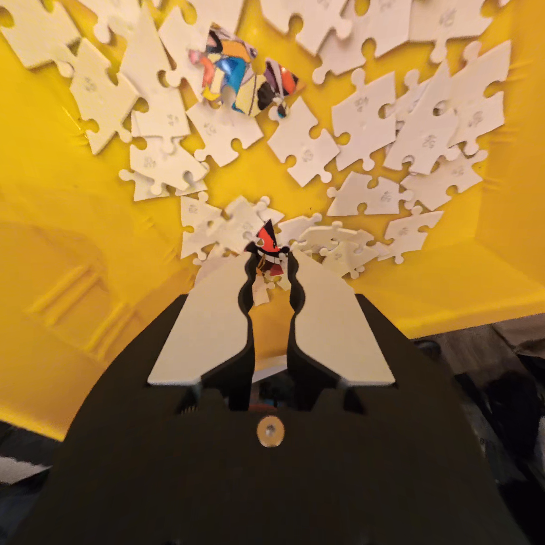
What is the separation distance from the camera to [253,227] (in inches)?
5.34

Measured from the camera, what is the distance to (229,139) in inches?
4.30

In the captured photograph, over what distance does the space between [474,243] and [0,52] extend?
0.795ft

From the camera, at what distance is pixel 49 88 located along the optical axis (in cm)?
9.9

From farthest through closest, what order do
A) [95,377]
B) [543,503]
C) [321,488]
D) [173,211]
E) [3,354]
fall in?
1. [543,503]
2. [173,211]
3. [95,377]
4. [3,354]
5. [321,488]

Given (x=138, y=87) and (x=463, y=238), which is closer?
(x=138, y=87)

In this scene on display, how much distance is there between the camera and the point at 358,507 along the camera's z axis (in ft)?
0.13

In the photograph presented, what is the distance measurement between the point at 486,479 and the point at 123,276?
14.1 cm

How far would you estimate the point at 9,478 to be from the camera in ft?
1.96

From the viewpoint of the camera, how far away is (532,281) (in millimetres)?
114

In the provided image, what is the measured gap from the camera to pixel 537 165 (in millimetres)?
96

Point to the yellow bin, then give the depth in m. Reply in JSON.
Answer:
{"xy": [73, 265], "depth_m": 0.094}

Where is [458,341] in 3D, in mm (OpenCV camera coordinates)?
(1082, 403, 1328)

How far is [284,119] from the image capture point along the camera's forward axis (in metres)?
0.10

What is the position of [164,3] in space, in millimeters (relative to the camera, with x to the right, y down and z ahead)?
(-40, -100, 85)

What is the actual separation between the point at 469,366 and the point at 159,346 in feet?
6.57

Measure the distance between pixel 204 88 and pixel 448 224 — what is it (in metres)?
0.15

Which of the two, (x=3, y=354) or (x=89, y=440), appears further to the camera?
(x=3, y=354)
